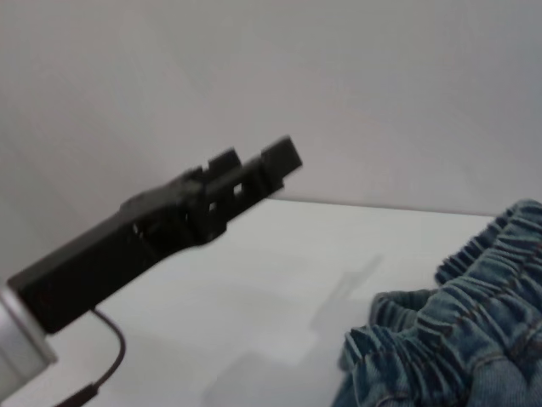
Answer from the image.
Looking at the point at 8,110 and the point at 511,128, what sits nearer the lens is the point at 511,128.
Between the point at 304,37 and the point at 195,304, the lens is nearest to the point at 304,37.
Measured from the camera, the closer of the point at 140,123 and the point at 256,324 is the point at 256,324.
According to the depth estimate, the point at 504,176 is 14.7 in from the camera.
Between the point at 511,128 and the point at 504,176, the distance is 1.8 in.
